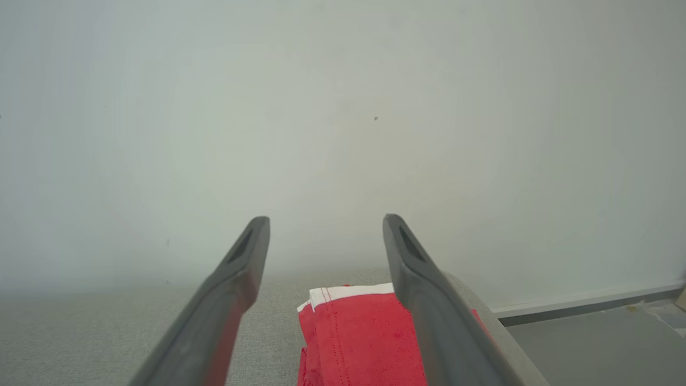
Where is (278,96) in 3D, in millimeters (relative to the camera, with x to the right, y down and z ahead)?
(-99, -147, 451)

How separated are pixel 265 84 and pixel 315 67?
0.078 metres

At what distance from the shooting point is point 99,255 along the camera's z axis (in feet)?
1.633

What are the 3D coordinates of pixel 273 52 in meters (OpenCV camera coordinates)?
(-0.101, -0.204, 0.432)

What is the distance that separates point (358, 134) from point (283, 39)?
17.5 cm

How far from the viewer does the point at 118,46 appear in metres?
0.410

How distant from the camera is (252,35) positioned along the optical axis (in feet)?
1.387

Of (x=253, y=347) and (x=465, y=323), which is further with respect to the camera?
(x=253, y=347)

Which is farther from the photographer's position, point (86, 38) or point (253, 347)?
point (86, 38)

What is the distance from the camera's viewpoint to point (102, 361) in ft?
0.945

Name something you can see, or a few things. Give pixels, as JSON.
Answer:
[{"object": "grey floor", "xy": [604, 347]}, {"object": "white baseboard", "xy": [592, 300]}]

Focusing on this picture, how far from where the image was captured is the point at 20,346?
305 mm

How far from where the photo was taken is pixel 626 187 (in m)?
0.546

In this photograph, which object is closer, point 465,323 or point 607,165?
point 465,323

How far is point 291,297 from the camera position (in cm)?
39.3

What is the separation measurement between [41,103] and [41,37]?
9.4 cm

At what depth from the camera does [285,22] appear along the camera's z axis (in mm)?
421

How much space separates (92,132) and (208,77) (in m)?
0.206
